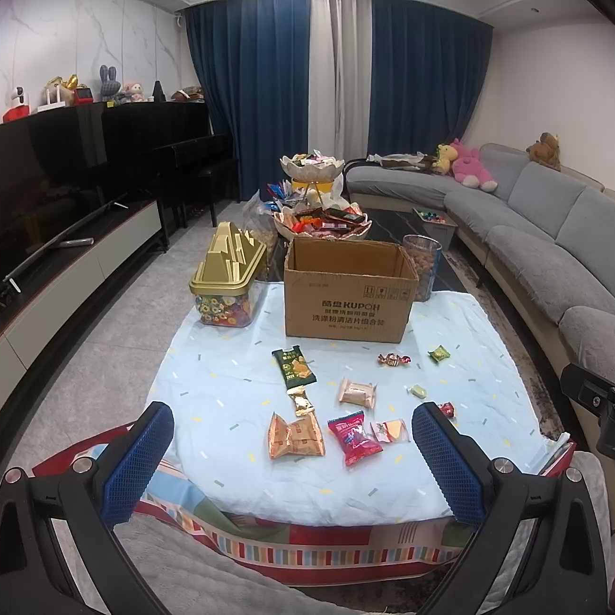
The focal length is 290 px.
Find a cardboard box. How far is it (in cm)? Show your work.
Pixel: (344, 289)
Endpoints: (284, 286), (414, 294)
Size in pixels = sqrt((414 - 284)^2 + (294 - 286)^2) = 130 px
True size: about 22.7 cm
Distance = focal length * true size / size in pixels = 290 * 22.7 / 130 = 50.6 cm
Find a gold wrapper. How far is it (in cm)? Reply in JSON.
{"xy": [302, 436], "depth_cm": 37.3}
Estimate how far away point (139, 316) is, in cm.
131.0
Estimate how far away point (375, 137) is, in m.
2.302
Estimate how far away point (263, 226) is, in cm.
80.8
